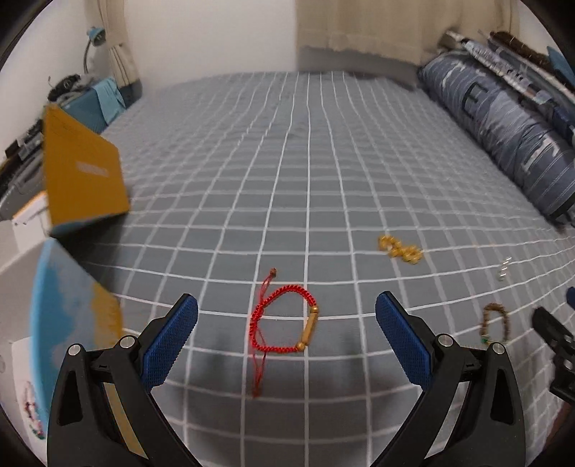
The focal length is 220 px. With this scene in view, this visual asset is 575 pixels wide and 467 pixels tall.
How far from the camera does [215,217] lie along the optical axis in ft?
0.918

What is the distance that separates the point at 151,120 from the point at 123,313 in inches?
29.10

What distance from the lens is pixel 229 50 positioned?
0.716 meters

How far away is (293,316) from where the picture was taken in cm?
18.7

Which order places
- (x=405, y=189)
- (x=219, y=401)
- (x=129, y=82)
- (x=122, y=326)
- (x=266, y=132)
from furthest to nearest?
(x=129, y=82)
(x=266, y=132)
(x=405, y=189)
(x=122, y=326)
(x=219, y=401)

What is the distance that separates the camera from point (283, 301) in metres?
0.197

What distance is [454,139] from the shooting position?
0.503 metres

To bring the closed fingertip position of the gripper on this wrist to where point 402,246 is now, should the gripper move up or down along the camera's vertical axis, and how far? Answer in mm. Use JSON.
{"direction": "up", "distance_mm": 21}

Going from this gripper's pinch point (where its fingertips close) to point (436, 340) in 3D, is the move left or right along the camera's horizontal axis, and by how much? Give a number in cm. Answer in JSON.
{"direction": "right", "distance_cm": 5.8}

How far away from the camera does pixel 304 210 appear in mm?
285

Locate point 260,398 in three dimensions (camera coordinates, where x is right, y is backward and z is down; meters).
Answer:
(-0.020, -0.139, 0.128)

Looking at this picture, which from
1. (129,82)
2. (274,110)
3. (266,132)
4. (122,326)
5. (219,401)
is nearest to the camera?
(219,401)

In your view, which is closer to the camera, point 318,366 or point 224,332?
point 318,366

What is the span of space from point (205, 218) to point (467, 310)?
13.43 inches

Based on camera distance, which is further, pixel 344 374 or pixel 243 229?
pixel 243 229

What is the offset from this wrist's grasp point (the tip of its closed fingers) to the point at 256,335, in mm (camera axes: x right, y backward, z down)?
(-25, -44, 51)

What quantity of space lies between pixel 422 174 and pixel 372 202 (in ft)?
0.564

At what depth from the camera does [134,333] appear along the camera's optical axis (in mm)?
168

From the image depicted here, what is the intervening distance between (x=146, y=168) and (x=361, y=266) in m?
0.458

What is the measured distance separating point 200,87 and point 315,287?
952mm

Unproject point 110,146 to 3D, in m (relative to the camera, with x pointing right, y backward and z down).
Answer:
(-0.279, -0.248, -0.143)

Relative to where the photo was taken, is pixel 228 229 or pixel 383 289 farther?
pixel 228 229

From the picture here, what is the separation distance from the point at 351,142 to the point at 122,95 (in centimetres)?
112.0

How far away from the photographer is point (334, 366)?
0.155 meters

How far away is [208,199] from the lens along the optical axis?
0.307 metres

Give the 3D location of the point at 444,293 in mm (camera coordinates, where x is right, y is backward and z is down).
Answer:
(173, -190, 63)

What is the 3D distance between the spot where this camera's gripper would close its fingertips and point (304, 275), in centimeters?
8.8
